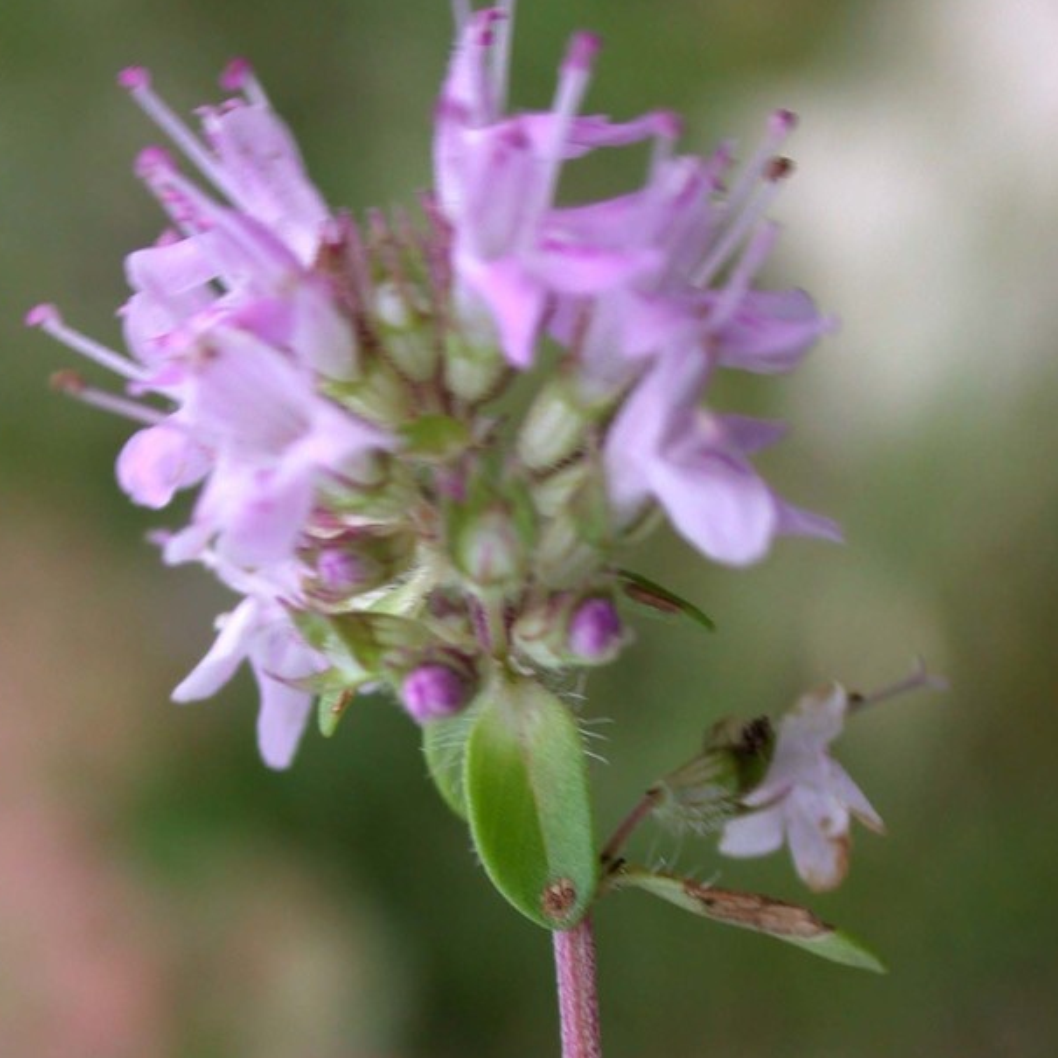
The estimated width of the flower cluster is 1.6 centimeters.
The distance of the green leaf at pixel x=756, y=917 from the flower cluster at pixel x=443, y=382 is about 1.5 centimeters.
